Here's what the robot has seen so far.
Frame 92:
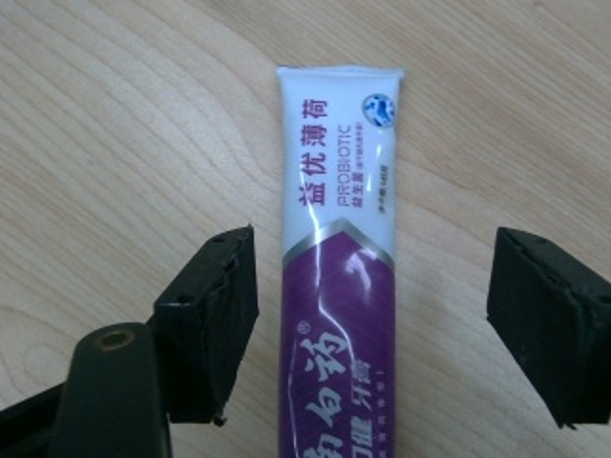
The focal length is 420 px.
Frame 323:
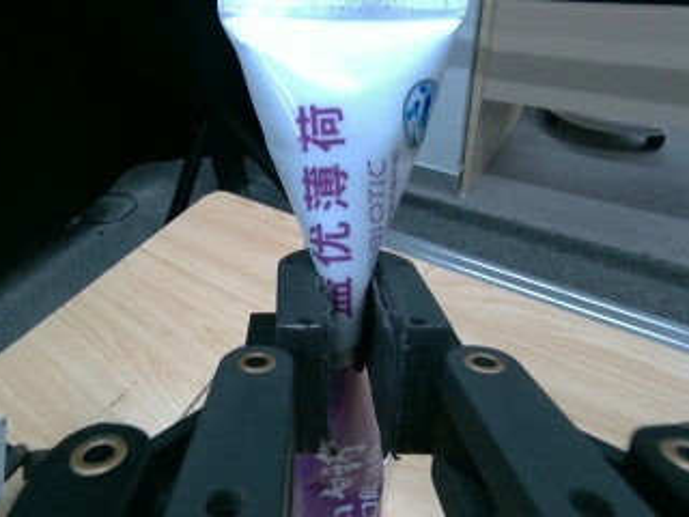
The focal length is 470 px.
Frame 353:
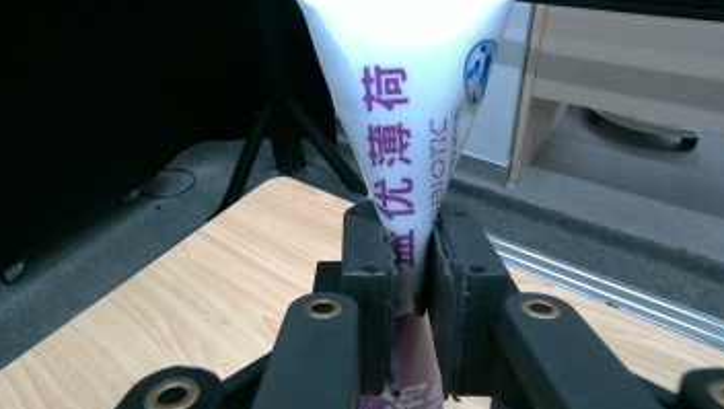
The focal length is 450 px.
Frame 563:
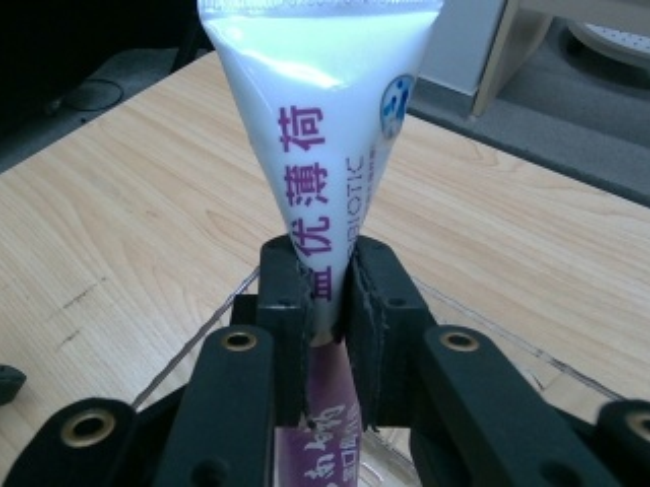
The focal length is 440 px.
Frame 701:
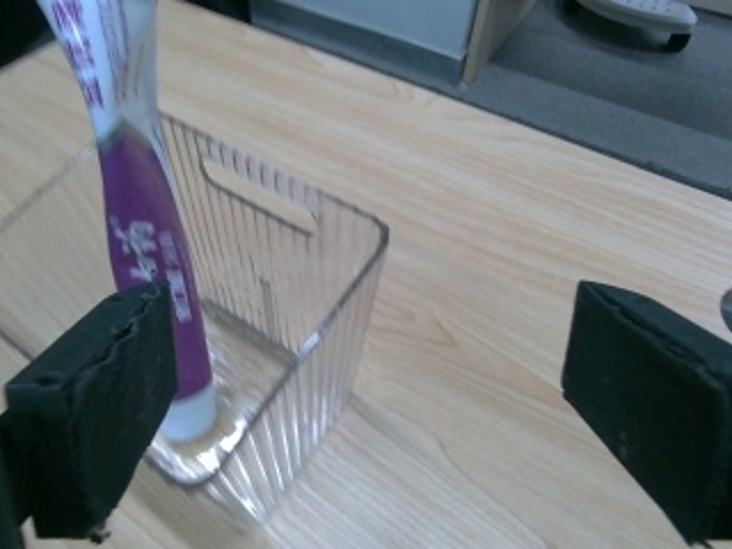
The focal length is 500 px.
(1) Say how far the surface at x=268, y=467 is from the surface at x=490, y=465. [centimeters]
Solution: 11.1 cm.
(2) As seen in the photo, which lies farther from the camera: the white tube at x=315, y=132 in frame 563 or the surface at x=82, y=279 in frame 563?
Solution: The surface at x=82, y=279 in frame 563.
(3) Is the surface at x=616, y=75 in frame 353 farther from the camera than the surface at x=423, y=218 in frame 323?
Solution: No.
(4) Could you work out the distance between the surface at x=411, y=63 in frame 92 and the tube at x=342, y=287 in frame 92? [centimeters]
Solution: 9.2 cm.
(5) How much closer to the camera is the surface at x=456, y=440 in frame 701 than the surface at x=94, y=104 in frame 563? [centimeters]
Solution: 120.7 cm.
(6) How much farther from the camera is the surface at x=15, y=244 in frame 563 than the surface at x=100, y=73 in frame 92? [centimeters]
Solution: 11.3 cm.
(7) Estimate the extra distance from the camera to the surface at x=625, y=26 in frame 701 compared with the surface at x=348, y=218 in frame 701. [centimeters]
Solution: 147.9 cm.
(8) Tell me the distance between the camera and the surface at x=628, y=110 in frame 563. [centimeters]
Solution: 141.9 cm.
